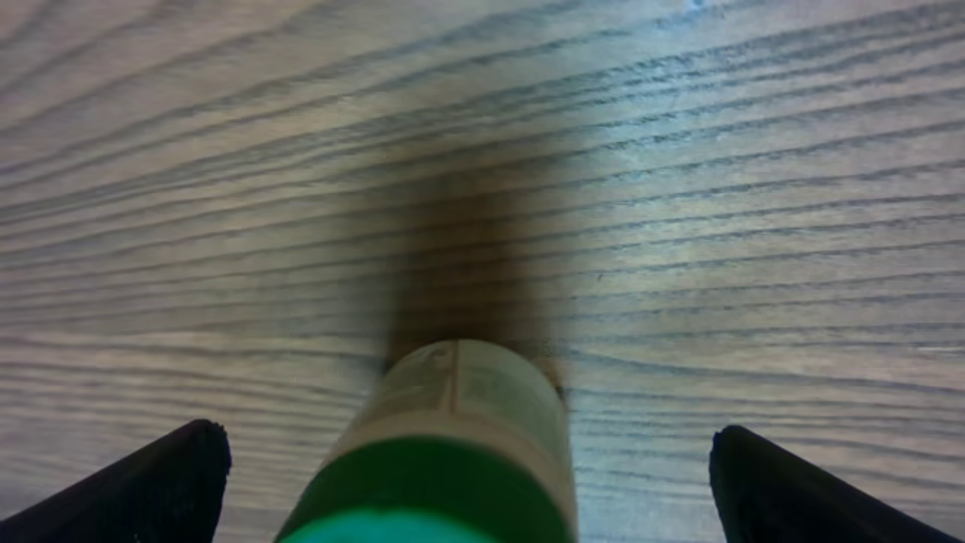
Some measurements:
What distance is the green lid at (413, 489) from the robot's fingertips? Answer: 1.4 cm
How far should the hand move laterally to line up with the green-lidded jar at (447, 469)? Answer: 0.6 cm to the left
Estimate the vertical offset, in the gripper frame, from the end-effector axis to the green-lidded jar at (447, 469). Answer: 0.2 cm down
